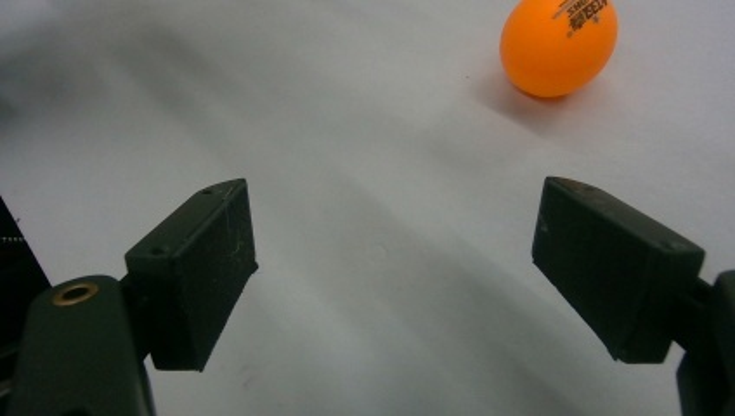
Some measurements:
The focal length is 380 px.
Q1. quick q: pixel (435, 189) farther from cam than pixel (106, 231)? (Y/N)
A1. N

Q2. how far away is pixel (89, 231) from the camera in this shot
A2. ~17.3 cm

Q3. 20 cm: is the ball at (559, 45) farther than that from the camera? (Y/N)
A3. N

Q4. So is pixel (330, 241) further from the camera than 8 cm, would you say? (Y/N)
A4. Y

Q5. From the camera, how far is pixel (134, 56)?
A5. ~22.8 cm

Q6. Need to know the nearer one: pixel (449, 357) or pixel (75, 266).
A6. Pixel (449, 357)

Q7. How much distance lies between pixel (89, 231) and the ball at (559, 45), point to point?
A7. ~20.9 cm

